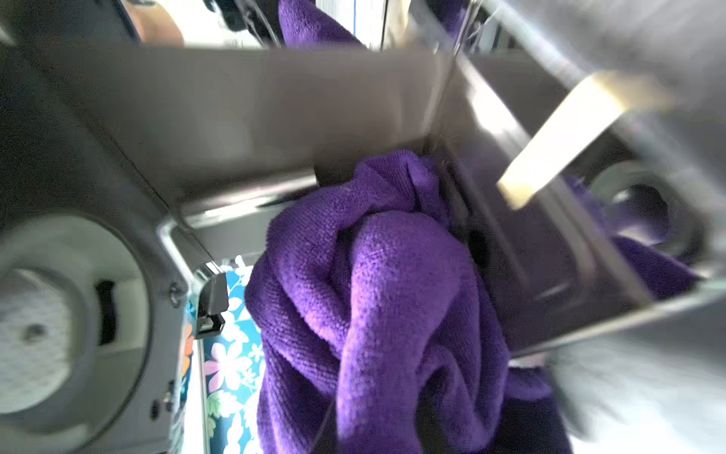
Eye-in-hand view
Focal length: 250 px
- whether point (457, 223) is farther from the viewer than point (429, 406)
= yes
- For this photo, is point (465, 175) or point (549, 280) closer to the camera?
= point (549, 280)
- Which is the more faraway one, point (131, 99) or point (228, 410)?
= point (228, 410)
